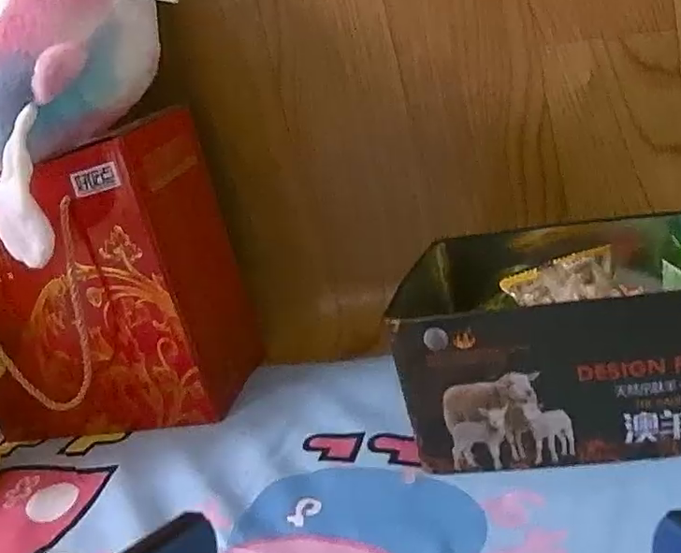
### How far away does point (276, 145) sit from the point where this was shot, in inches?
18.5

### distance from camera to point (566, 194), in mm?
434

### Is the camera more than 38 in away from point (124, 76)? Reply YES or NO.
NO.

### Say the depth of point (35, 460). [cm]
44.1

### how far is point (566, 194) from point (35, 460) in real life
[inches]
15.9

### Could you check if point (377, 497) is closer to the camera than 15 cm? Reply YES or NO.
NO.

